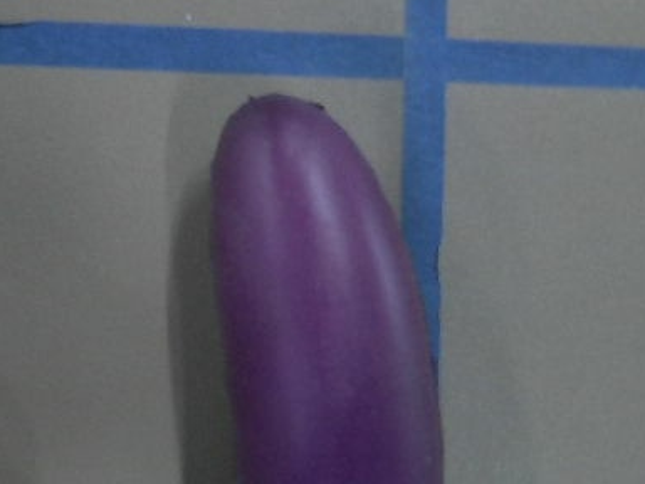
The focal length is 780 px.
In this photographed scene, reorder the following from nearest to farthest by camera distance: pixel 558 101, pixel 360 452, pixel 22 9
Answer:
pixel 360 452 → pixel 22 9 → pixel 558 101

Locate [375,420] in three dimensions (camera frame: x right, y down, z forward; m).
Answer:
(0.010, 0.033, 0.144)

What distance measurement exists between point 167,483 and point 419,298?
7.0 centimetres

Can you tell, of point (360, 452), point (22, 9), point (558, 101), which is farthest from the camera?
point (558, 101)

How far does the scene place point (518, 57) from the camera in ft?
0.604

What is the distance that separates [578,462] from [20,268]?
0.136 m

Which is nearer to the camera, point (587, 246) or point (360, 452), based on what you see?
point (360, 452)

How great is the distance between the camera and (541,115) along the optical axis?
18.5cm

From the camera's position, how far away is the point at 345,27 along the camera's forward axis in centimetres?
17.7

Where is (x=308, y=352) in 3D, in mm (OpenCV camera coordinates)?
(-3, 20, 143)

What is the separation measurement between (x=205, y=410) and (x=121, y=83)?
0.246 ft

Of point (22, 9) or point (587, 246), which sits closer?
point (22, 9)

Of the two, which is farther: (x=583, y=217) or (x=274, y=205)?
(x=583, y=217)

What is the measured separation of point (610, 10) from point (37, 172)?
0.447ft

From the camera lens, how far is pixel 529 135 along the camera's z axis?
0.606 feet

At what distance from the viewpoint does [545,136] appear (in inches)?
7.29

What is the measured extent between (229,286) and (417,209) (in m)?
0.053

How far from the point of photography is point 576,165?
18.6 cm

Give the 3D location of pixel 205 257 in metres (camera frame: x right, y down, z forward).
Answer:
(-0.026, 0.004, 0.172)

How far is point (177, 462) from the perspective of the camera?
0.562 feet

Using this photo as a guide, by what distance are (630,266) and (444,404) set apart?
0.055 metres

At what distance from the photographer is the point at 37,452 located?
0.166 m

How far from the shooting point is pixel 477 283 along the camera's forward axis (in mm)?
183
